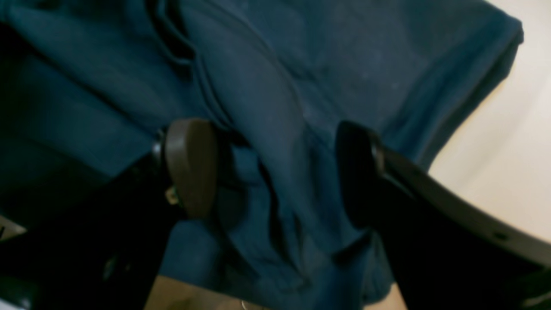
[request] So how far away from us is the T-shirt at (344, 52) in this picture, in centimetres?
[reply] Approximately 11.9 centimetres.
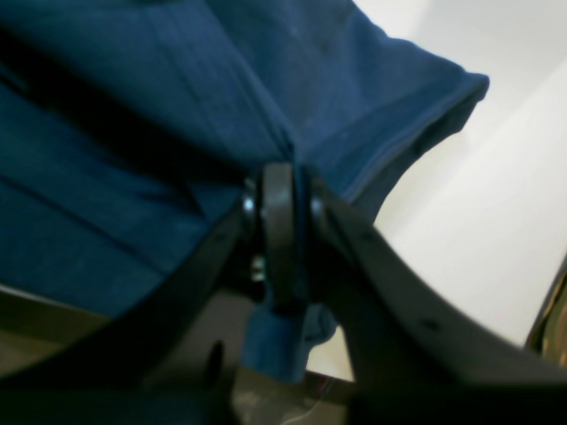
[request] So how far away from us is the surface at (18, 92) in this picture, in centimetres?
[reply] Approximately 12.0 centimetres.
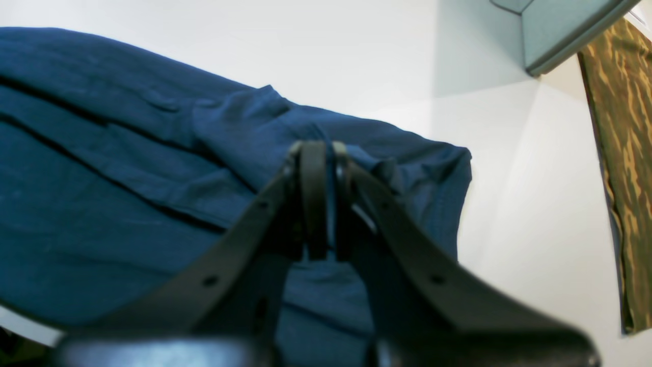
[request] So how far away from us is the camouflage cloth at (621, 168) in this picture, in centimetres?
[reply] Approximately 36.2 centimetres.
